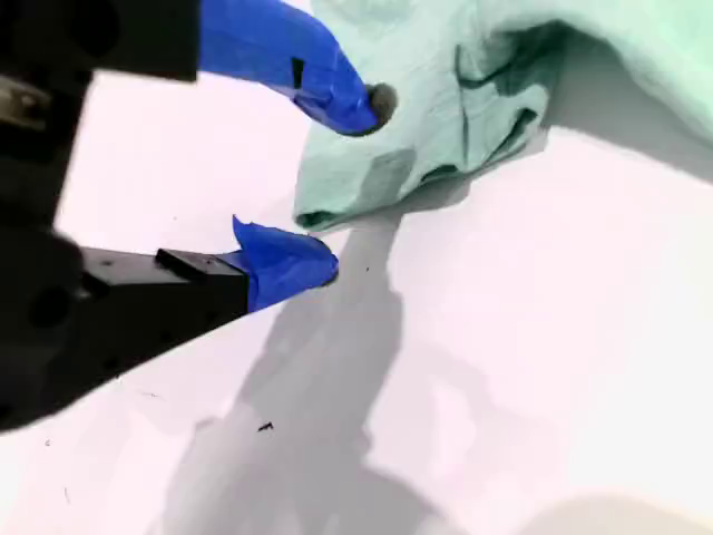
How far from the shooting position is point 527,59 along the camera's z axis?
0.15 meters

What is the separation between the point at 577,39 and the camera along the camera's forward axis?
155 millimetres

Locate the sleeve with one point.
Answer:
(425,145)
